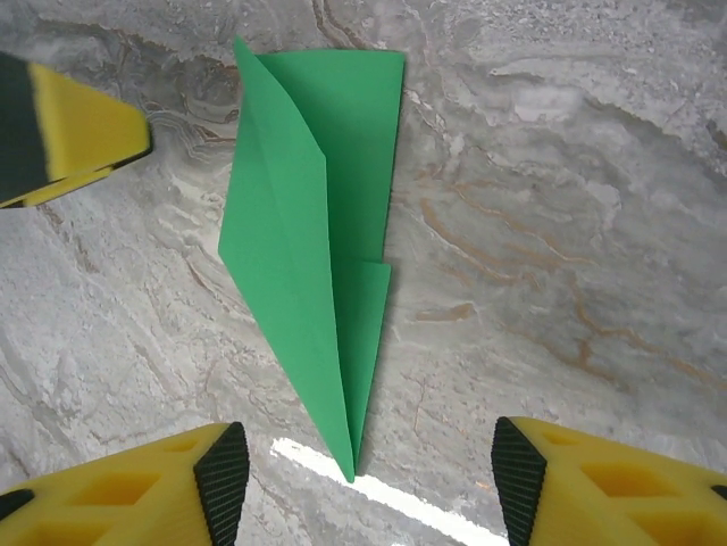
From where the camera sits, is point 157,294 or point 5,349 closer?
point 157,294

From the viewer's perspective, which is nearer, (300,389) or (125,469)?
(125,469)

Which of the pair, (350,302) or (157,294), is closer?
(350,302)

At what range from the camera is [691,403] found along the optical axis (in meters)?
0.145

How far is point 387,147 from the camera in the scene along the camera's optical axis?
7.88 inches

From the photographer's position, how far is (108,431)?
0.840ft

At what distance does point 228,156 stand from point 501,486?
8.35 inches

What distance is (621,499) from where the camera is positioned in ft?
0.197

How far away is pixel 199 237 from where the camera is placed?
0.244 meters

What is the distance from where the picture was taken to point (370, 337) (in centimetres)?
19.1

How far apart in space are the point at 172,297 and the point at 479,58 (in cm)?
19.8

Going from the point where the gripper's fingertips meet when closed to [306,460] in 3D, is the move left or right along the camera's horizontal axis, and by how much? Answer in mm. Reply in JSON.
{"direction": "left", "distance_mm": 28}

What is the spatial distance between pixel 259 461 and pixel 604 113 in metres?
0.211

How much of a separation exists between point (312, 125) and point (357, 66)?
3.4 centimetres

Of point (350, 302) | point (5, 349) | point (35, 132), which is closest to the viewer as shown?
point (35, 132)

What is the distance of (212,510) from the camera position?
76mm

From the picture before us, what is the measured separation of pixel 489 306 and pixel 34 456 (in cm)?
30.0

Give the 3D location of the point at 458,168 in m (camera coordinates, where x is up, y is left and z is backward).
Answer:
(0.044, -0.039, -0.188)

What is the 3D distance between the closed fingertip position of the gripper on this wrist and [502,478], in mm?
28

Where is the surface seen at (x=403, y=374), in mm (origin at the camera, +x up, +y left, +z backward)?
(-43, -16, -187)

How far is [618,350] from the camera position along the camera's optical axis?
0.155 metres

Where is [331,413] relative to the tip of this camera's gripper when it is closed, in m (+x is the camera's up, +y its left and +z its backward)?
(-0.024, 0.016, -0.096)

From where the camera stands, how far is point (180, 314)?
0.244m

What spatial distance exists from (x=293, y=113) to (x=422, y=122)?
2.22 inches

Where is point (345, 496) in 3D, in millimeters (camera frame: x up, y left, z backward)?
(-97, 8, -191)

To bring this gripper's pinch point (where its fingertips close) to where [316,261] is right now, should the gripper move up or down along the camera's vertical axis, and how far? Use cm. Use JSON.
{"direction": "up", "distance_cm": 4.0}

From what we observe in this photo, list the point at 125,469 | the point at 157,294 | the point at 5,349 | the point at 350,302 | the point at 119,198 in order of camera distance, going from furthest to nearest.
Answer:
the point at 5,349
the point at 119,198
the point at 157,294
the point at 350,302
the point at 125,469
